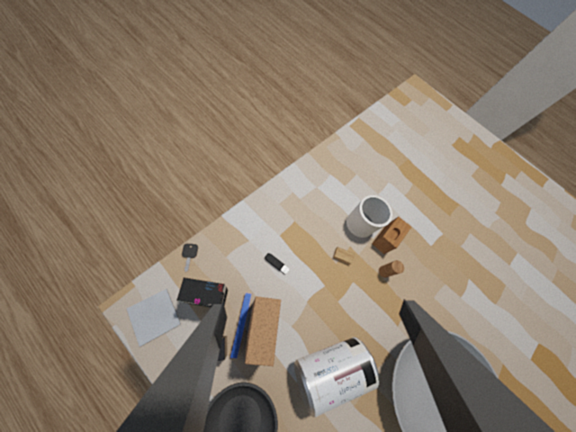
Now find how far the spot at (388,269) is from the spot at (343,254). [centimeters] 8.6 cm
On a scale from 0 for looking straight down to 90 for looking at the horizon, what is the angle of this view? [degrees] 25 deg
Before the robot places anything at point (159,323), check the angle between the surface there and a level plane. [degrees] 0 deg
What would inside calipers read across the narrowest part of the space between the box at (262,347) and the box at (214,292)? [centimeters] 4.7 cm
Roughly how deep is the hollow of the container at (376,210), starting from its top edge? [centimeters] 6.7 cm
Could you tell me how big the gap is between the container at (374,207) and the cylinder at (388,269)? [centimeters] 6.4 cm
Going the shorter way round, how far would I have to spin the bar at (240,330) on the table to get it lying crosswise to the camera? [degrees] 80 deg
